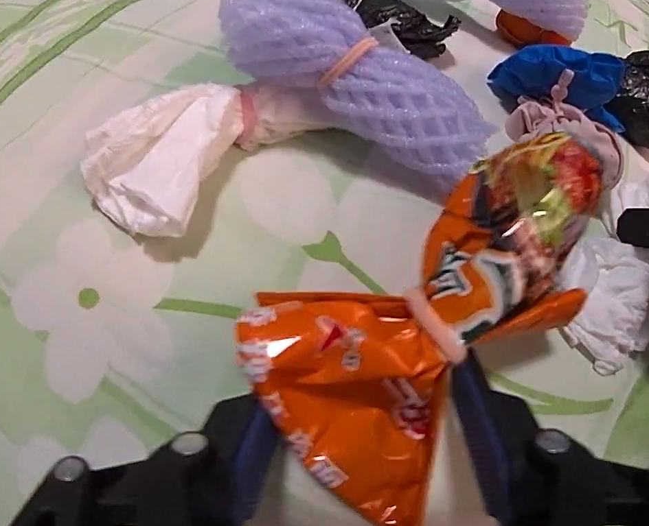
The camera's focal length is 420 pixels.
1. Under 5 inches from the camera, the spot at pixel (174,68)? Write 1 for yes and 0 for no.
0
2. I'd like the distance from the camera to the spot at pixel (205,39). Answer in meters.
0.230 meters
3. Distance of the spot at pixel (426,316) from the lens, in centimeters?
10.5 centimeters
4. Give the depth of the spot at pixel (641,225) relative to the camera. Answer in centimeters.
15.0 centimeters
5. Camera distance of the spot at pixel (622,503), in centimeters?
5.7 centimeters
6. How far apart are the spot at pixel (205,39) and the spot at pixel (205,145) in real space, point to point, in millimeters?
120 millimeters
